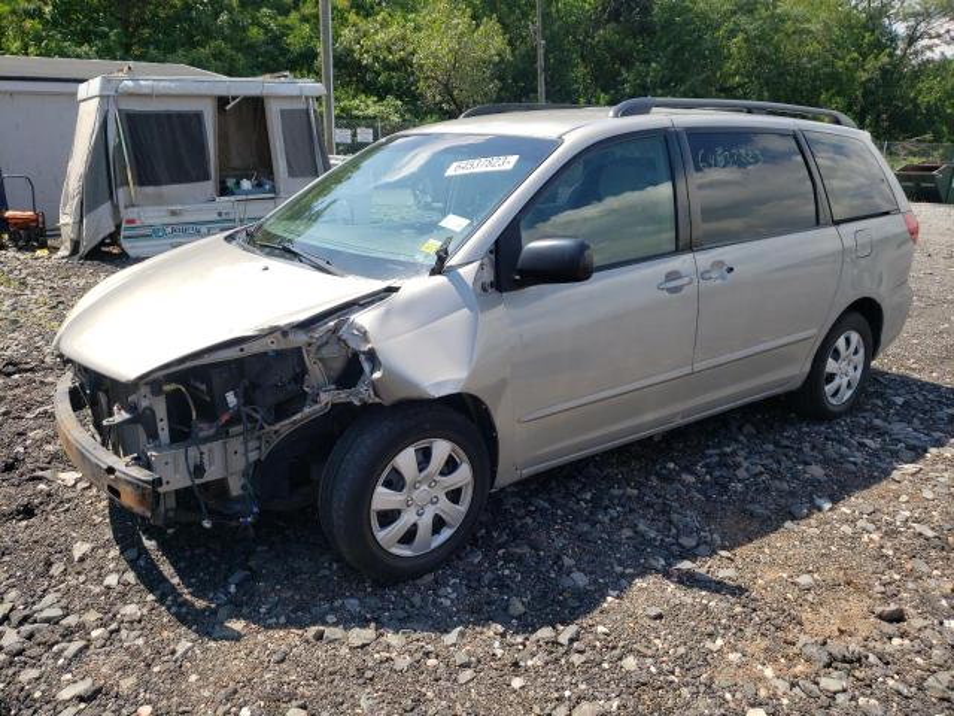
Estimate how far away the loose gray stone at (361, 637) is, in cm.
318.9
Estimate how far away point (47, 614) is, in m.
3.299
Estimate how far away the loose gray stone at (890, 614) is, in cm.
340.0
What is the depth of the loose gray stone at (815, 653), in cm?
315.8
